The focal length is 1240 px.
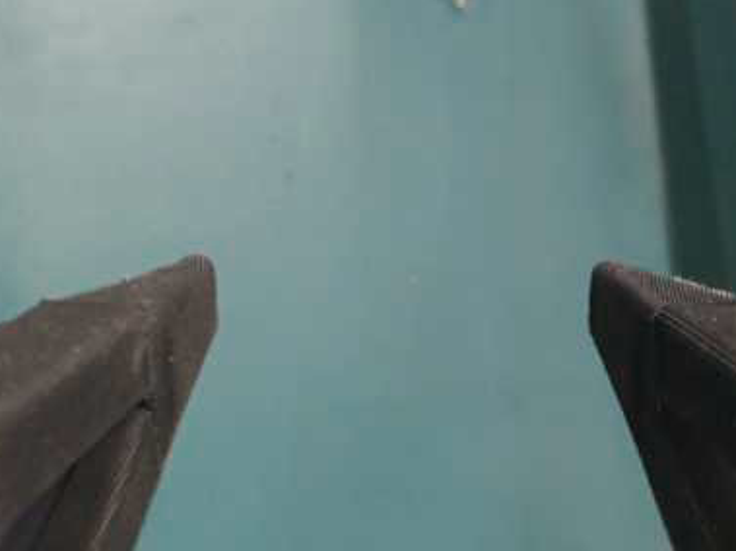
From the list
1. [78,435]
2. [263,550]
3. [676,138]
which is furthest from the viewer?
[676,138]

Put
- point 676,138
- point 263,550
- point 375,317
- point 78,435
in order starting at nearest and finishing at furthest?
point 78,435
point 263,550
point 375,317
point 676,138

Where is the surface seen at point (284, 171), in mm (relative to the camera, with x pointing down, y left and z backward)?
(-28, 22, -332)

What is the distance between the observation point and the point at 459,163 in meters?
0.335

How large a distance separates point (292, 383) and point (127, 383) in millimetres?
170

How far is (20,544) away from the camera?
129mm

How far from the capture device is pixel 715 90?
352 mm

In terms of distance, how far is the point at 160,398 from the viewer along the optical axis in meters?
0.148

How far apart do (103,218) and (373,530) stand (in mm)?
108

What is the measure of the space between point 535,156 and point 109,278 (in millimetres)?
118

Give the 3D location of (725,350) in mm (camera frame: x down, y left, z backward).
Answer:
(7, -35, -120)

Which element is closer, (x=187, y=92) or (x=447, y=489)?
(x=447, y=489)

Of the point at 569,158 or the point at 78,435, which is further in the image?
the point at 569,158

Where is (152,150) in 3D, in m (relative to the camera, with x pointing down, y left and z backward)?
(-0.034, 0.058, -0.333)

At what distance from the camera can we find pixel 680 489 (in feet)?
0.450

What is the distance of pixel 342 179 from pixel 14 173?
3.43 inches

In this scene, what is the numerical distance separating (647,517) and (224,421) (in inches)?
3.98

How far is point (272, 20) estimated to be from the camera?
359mm

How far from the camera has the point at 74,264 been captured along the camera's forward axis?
315 mm

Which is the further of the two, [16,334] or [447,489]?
[447,489]

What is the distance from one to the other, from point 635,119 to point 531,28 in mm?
43

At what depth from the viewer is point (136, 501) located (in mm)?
141

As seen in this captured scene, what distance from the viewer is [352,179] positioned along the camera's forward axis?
332 millimetres
